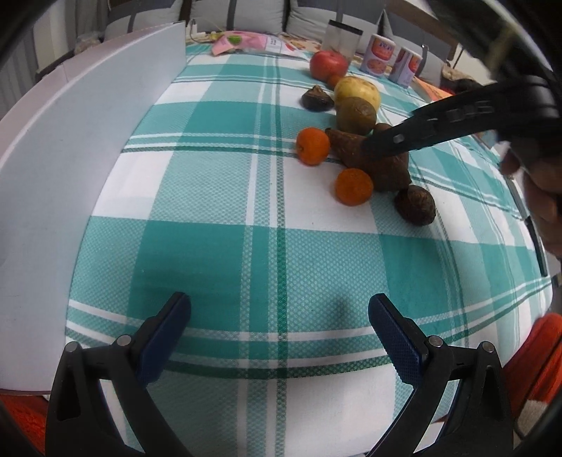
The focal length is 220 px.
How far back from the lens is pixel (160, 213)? ~14.4 cm
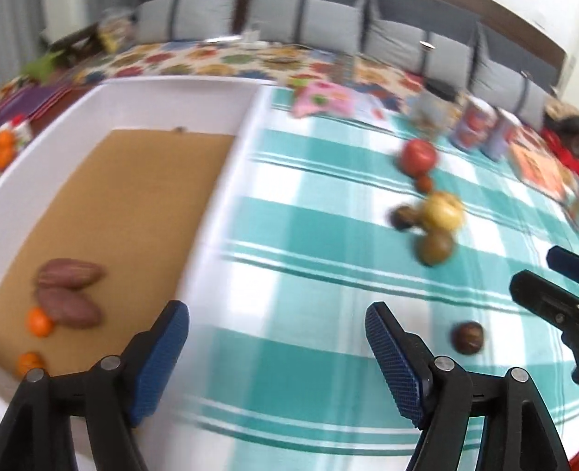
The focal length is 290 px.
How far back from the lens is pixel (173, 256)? ~29.2 cm
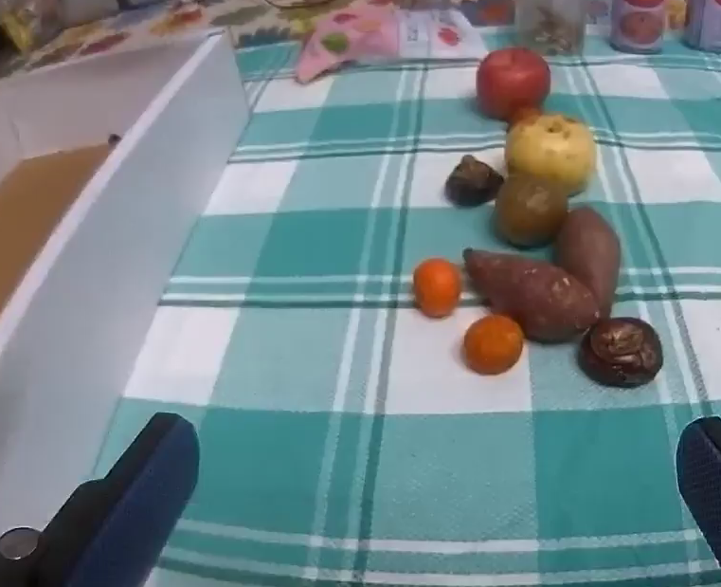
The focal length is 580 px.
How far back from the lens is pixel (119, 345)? ~34.0 cm
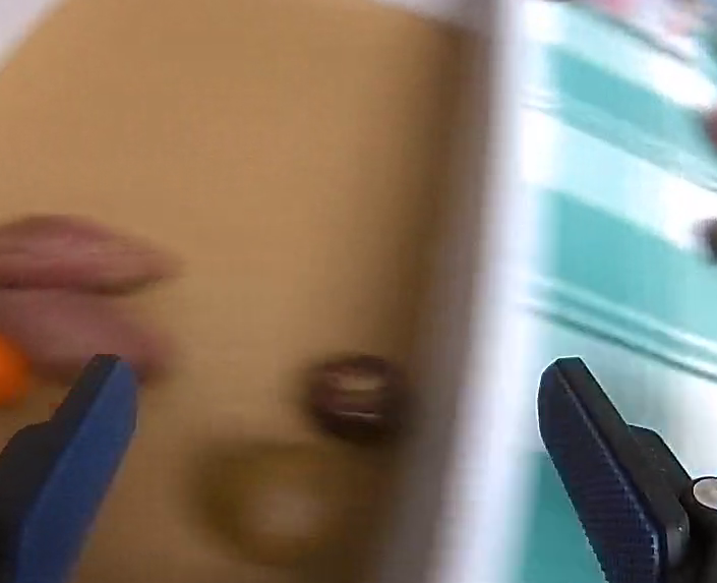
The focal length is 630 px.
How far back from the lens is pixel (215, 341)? ~27.8 cm
